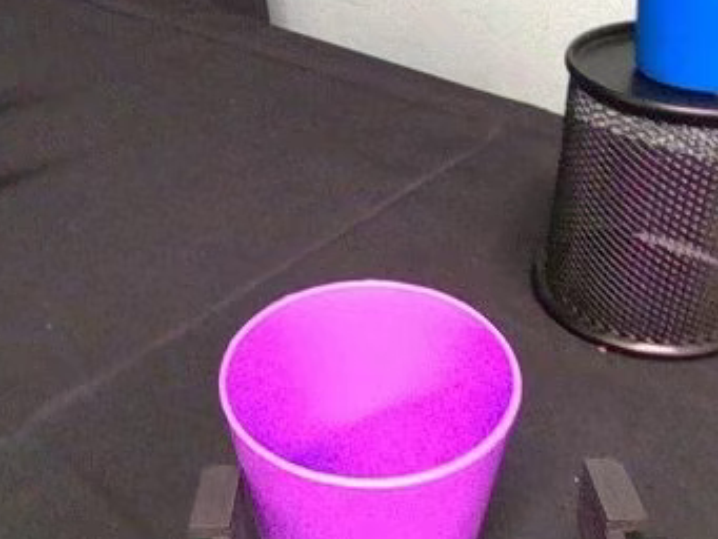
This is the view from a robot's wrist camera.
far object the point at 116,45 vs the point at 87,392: the point at 116,45
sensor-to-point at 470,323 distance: 190mm
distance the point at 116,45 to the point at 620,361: 433mm
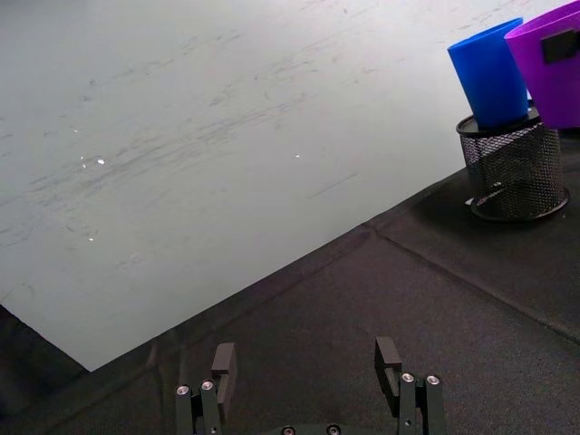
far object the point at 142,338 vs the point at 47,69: the point at 142,338
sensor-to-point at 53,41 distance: 527mm
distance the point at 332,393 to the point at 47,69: 598mm
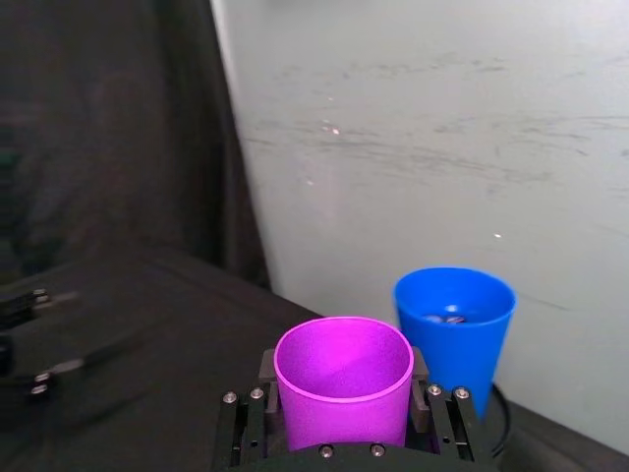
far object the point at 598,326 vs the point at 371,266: the point at 371,266
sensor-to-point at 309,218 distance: 888mm
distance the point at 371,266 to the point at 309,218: 187mm
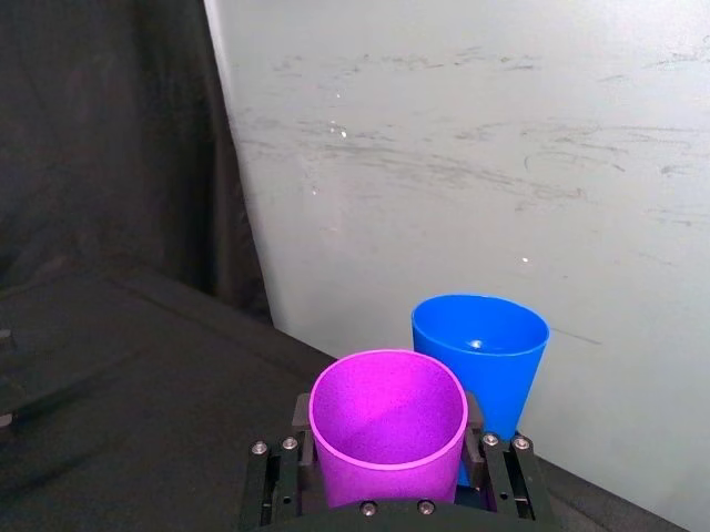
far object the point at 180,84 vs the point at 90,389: the point at 180,84
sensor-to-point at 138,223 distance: 779mm
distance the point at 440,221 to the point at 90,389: 489mm
